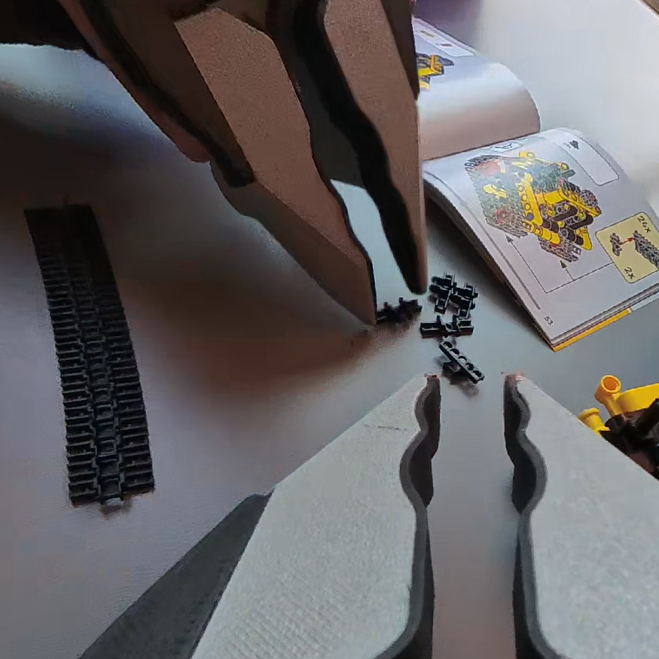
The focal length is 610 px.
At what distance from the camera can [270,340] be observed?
229mm

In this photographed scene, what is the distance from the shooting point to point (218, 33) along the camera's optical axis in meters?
0.191

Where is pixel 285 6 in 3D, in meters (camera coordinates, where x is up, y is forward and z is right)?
(0.098, 0.223, -0.009)

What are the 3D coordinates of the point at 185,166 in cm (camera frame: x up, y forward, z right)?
(6.2, 28.8, -5.3)

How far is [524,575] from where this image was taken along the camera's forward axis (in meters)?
0.073

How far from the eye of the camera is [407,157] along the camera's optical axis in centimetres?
22.1

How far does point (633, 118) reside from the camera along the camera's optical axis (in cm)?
36.3

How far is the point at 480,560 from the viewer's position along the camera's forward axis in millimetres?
174

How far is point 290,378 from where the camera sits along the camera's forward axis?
21.8cm

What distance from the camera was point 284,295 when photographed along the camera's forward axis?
0.244 m

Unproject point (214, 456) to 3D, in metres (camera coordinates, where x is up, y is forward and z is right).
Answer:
(-0.041, 0.196, -0.033)

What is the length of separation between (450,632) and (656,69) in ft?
1.344

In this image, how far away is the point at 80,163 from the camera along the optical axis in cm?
28.3
